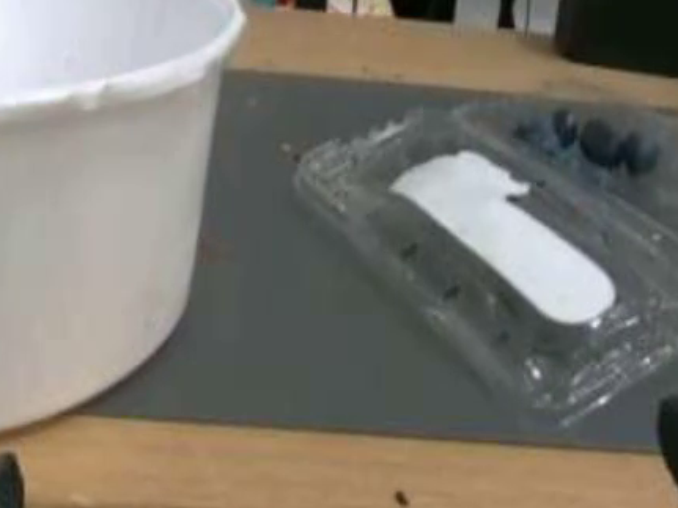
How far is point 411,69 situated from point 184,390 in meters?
0.451

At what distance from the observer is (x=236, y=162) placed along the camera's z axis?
0.450m

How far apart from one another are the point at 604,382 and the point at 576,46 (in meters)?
0.537

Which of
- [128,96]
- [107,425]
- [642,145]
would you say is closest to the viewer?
[128,96]

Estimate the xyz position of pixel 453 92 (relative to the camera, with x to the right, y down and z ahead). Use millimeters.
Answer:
(91, -95, 638)

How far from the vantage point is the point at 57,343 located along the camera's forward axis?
232 millimetres

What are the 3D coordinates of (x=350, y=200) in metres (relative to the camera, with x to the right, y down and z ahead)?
(0.005, -0.019, 0.394)

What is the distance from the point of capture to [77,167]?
21.0 centimetres

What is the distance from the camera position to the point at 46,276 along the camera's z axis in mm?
219

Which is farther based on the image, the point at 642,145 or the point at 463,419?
the point at 642,145

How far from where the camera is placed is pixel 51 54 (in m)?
0.370

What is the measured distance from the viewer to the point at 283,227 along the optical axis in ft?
1.280

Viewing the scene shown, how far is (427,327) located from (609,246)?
0.087 m

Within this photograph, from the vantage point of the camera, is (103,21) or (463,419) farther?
(103,21)

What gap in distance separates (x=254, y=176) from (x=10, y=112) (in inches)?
10.06

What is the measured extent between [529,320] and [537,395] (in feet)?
0.100

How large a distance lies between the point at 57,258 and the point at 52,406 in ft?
0.147

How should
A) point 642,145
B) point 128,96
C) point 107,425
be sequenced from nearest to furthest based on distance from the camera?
point 128,96 → point 107,425 → point 642,145

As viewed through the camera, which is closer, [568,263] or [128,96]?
[128,96]

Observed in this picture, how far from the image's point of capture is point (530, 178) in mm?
390

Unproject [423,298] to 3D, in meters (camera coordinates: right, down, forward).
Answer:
(0.036, 0.015, 0.331)

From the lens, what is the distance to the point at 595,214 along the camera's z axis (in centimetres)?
36.7

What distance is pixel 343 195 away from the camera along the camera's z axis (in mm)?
398
